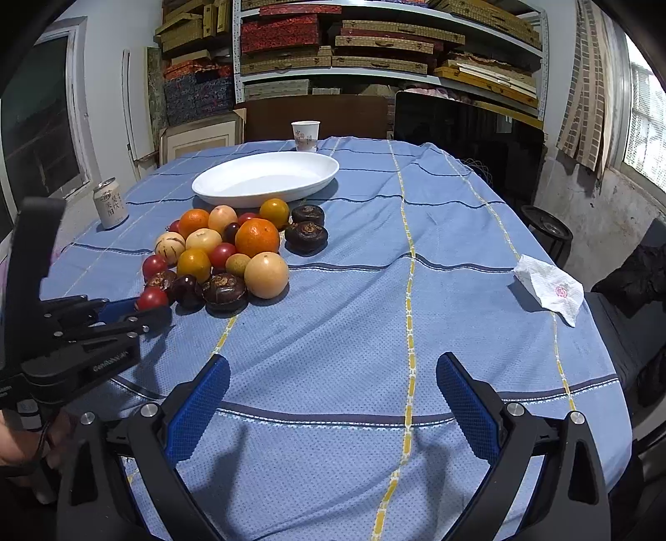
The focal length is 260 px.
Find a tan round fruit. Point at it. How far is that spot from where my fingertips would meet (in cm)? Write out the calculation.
Where the fingertips would meet: at (336, 354), depth ≈ 12.9 cm
Tan round fruit: at (267, 271), depth ≈ 21.1 cm
Forward = object depth - fingertip depth = 21.1 - 12.9 = 8.2 cm
Right of the fingertips ≈ -5.8 cm
Down from the fingertips ≈ -4.7 cm
Straight-line distance = √(forward² + right² + down²) = √(8.2² + (-5.8)² + (-4.7)²) = 11.1 cm
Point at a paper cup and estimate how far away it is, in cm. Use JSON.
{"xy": [306, 130], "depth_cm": 55.3}
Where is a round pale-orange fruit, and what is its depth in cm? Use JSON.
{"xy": [257, 235], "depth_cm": 24.0}
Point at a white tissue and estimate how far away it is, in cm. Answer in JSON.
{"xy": [551, 279], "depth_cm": 20.3}
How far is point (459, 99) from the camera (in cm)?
111.1
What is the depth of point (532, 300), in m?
0.21
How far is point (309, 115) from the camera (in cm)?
121.7
